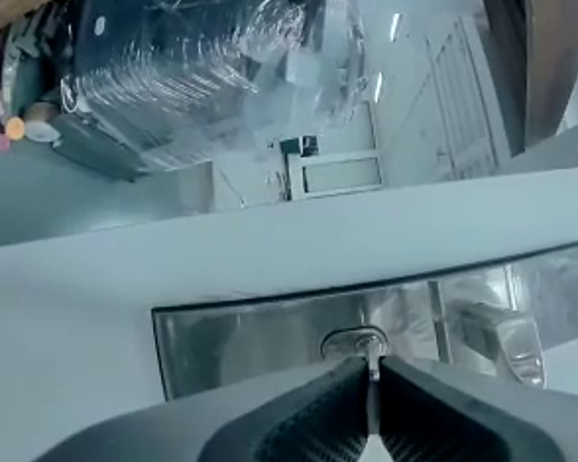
Depth reading at point 504,126?
=> About 185.7 cm
Depth to the steel lock plate at pixel 240,345, please.
=> About 18.4 cm
What's the depth of the keyhole at pixel 354,345 in this frame?
=> About 17.0 cm
How distant is the steel lock plate at pixel 240,345 from the keyhole at pixel 354,345?
=> About 7.0 cm
How distant is point 504,126 from point 496,246?
=> About 243.8 cm
How far off is point 455,321 from point 343,274?
=> About 7.7 cm
What's nearer the camera in this picture, point 132,95 or point 343,274?
=> Point 343,274
